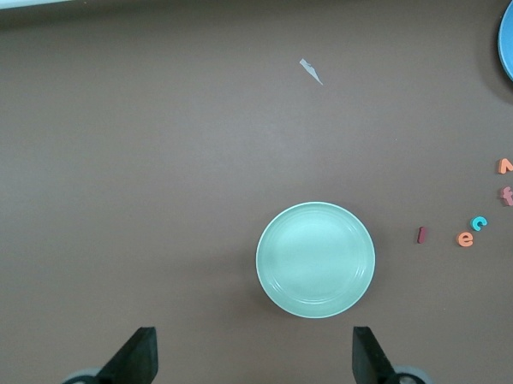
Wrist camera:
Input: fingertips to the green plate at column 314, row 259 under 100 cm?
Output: yes
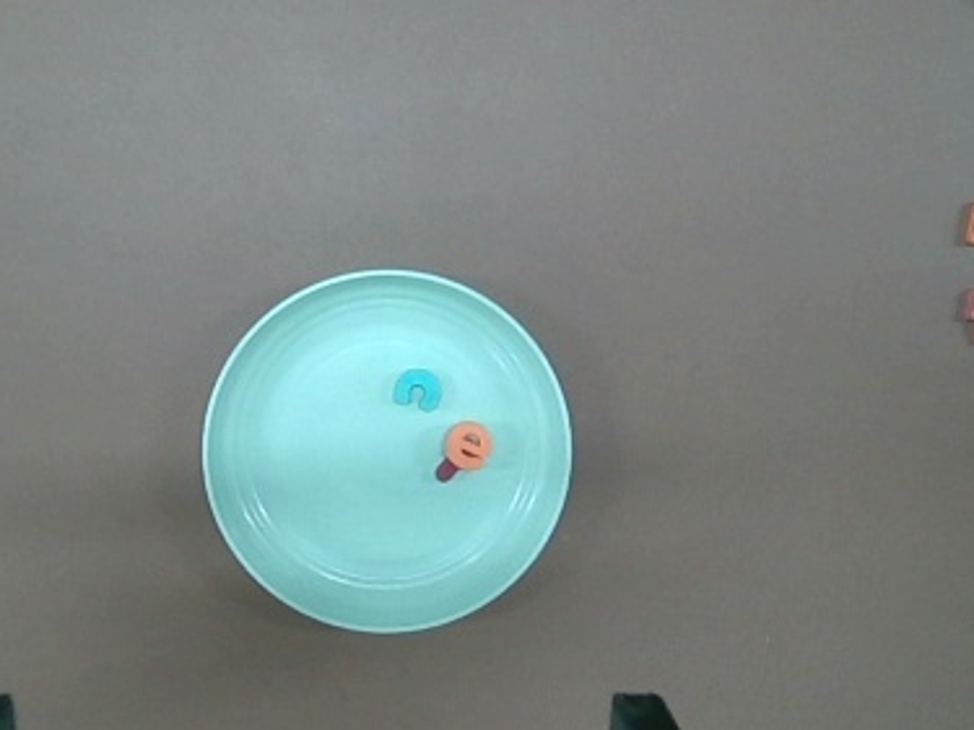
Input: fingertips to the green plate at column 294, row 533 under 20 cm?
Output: no
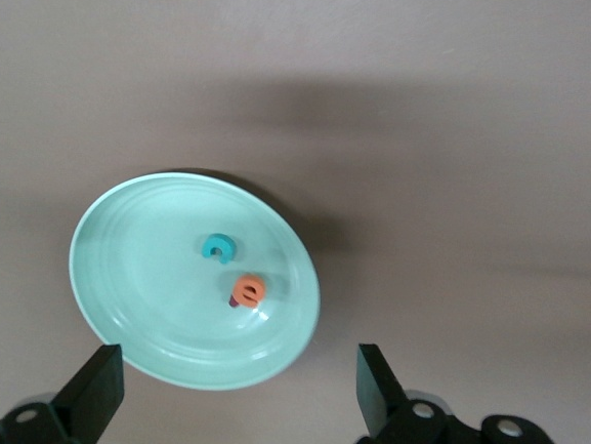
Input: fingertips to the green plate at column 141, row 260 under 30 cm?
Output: yes
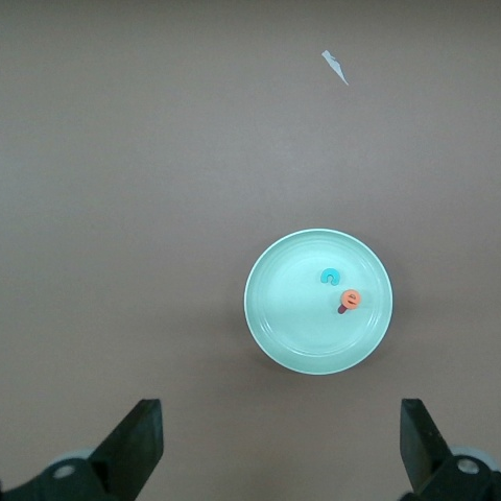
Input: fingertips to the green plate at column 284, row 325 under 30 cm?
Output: no
